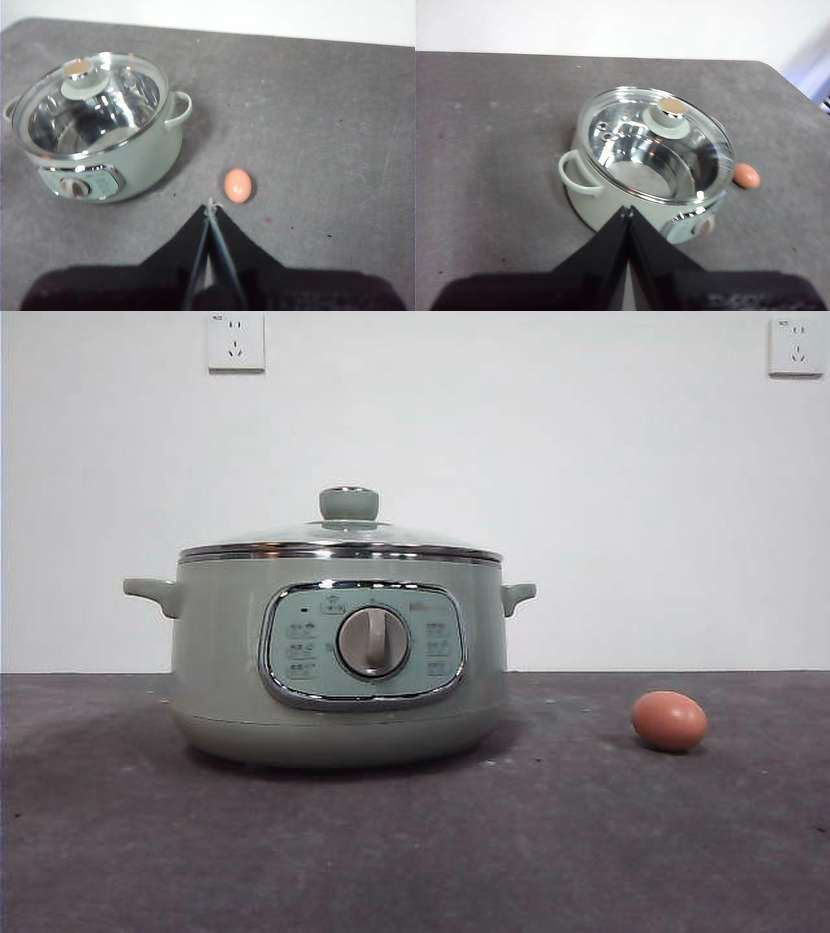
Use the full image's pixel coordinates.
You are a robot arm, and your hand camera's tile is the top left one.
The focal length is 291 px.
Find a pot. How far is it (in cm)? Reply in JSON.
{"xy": [139, 159], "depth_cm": 42.1}
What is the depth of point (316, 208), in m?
0.451
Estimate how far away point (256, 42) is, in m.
0.742
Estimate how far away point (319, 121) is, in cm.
55.8
